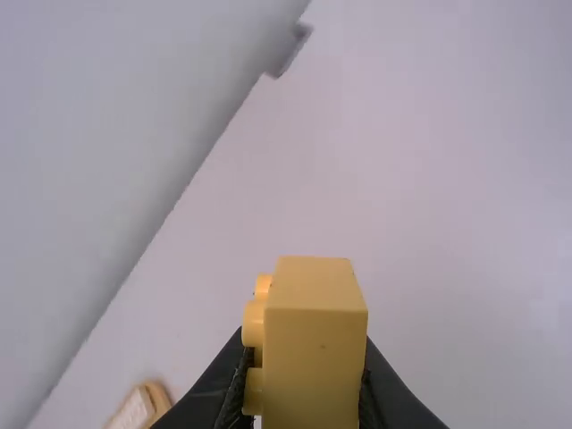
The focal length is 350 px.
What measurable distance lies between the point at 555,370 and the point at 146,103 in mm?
403

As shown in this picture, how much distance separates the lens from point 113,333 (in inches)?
17.05

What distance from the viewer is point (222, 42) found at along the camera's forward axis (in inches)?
14.62

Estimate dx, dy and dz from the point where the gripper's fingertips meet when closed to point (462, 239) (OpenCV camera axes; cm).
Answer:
(11.6, -1.9, 14.6)

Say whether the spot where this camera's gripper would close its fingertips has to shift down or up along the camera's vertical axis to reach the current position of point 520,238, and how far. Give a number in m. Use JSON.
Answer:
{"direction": "up", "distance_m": 0.021}

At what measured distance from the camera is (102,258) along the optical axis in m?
0.441

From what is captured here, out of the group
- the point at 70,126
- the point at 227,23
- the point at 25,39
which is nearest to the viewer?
the point at 25,39

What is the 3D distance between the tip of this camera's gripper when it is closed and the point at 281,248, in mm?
229

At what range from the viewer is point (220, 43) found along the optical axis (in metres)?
0.371

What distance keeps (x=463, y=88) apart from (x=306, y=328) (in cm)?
26.5

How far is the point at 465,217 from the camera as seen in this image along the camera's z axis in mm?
243

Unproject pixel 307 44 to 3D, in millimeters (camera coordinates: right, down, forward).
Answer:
(15, -183, 366)

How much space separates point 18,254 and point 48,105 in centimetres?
17.3

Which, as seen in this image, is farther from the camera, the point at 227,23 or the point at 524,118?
the point at 227,23

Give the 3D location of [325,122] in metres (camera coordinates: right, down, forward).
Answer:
(0.030, -0.090, 0.329)

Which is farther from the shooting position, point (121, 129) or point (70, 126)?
point (121, 129)

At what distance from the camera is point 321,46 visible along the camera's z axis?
13.96 inches

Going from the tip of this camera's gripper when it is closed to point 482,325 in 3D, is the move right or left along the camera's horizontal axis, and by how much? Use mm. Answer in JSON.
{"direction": "right", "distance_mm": 121}

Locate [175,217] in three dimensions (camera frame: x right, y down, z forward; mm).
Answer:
(-142, 0, 420)

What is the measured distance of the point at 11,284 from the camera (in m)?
0.391

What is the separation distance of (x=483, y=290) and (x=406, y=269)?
0.052 metres

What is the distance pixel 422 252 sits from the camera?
0.833 ft

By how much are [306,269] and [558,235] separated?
20.4 centimetres

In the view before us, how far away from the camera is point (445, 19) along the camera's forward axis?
0.286 meters

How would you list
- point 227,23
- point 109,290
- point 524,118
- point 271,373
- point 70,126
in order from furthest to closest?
point 109,290, point 227,23, point 70,126, point 524,118, point 271,373

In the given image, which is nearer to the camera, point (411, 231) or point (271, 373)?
point (271, 373)

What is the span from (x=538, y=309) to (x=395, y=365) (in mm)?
98
